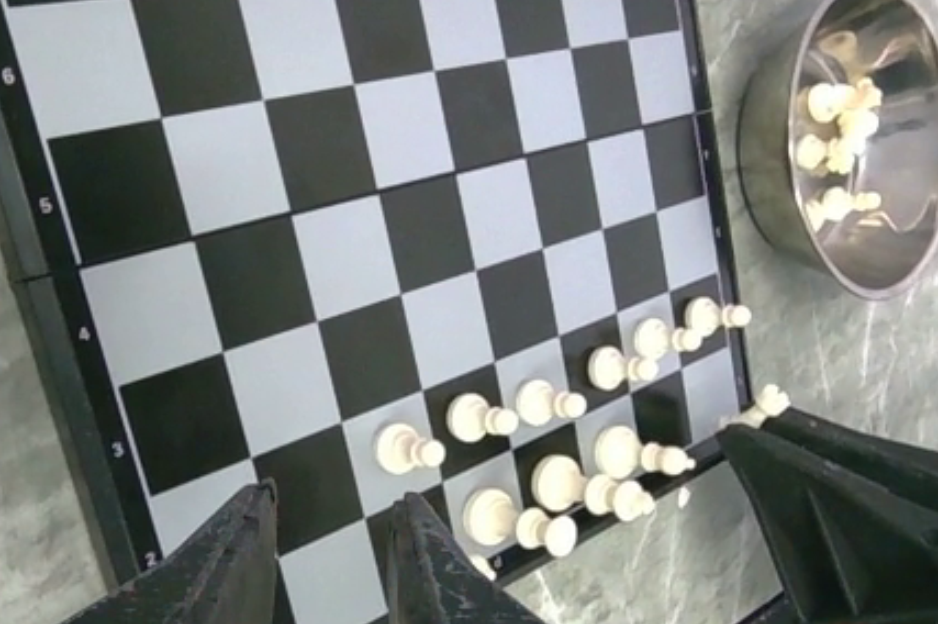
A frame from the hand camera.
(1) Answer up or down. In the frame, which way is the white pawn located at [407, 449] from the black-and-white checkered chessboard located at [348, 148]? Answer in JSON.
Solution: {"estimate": "down"}
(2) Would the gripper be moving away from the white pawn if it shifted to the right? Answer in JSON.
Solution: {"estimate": false}
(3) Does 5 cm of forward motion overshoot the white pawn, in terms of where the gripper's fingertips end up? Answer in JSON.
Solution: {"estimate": false}
